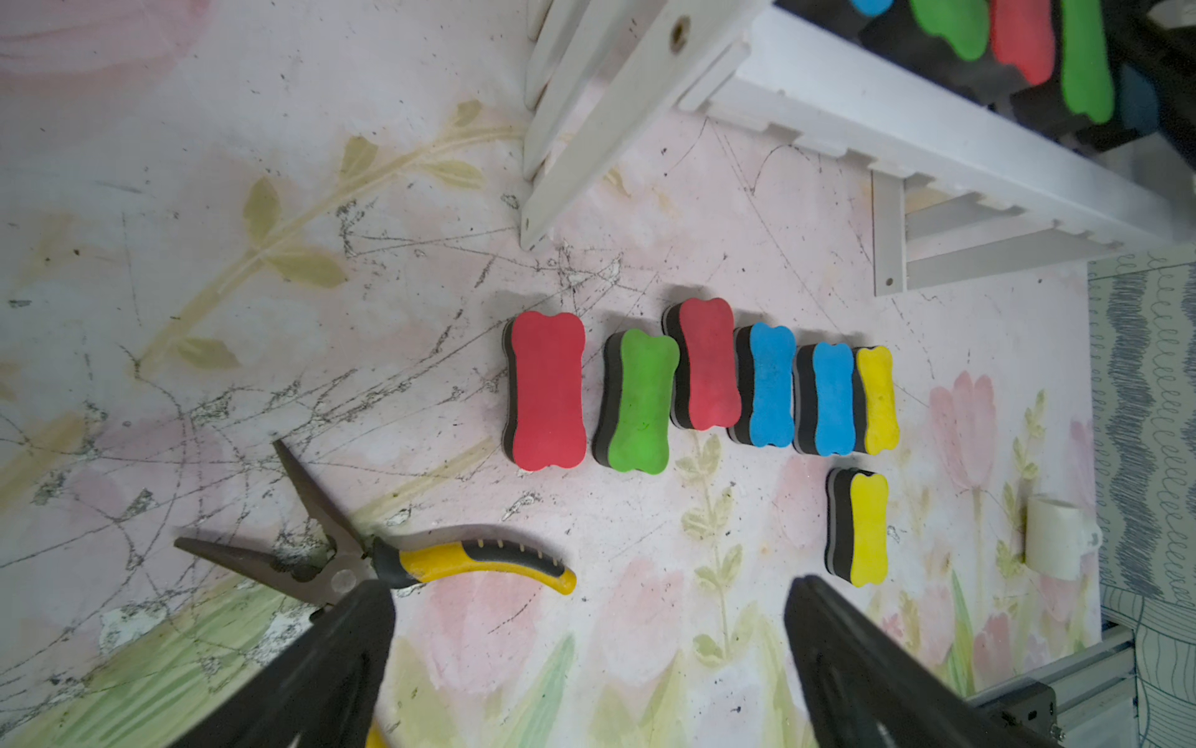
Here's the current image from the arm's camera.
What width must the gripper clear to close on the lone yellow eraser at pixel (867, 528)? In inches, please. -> 1.6 inches wide.
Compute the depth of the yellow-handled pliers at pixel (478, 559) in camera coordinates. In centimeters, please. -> Close to 19.2 centimeters.
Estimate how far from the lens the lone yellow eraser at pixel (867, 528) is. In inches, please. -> Looks like 11.4 inches.
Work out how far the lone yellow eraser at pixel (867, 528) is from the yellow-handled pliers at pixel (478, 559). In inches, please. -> Roughly 10.4 inches.
